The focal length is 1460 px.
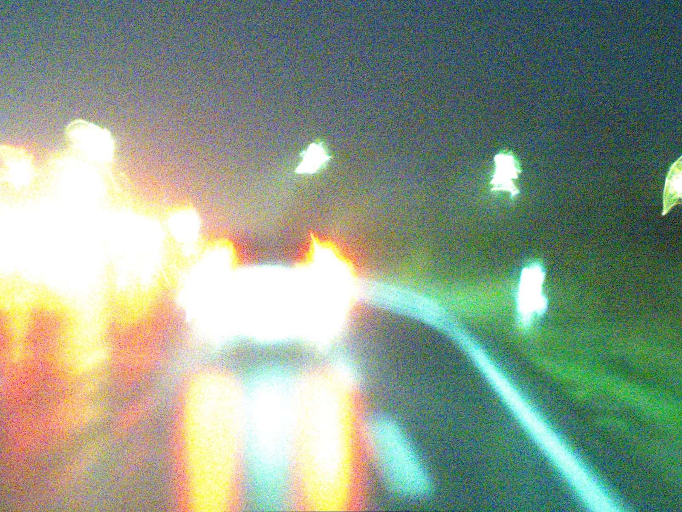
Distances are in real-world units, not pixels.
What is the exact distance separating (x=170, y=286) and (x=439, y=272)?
32283 millimetres

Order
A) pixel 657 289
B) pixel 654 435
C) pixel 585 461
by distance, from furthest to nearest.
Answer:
pixel 657 289 > pixel 654 435 > pixel 585 461

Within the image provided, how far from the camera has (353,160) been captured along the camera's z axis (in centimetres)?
6016

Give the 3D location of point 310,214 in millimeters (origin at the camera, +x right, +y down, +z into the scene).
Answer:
(-329, -446, 15796)

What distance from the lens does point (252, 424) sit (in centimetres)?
1573

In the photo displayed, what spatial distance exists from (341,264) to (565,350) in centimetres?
387

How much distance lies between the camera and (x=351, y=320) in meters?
15.8

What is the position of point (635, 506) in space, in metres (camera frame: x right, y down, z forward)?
(1.60, 1.35, 7.92)

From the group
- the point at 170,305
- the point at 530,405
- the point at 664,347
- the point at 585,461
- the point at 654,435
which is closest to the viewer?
the point at 585,461

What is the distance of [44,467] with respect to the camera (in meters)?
9.22

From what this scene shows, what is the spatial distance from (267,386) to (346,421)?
3.08ft

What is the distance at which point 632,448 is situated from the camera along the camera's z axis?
11.0 metres

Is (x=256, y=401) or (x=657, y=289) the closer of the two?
(x=256, y=401)

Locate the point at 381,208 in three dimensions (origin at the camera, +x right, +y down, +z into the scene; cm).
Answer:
(162, -188, 5853)

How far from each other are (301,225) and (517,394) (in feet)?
11.7

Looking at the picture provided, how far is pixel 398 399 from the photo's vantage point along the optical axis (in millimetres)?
12232

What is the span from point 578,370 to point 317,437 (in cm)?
292

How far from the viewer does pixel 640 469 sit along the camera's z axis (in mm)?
9243

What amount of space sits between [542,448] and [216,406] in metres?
6.23

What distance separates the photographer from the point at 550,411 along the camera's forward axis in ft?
39.1

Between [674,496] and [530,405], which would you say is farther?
[530,405]

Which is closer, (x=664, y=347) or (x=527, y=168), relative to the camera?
(x=664, y=347)

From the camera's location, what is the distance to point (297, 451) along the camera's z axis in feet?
51.6
